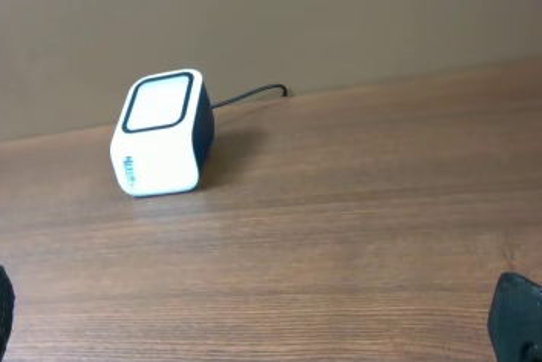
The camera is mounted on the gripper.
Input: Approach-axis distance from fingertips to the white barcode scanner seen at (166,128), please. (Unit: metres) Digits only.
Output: 0.369
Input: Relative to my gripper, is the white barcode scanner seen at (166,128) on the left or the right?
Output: left
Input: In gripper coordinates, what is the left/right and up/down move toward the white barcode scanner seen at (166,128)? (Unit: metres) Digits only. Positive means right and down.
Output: (-0.087, 0.146)
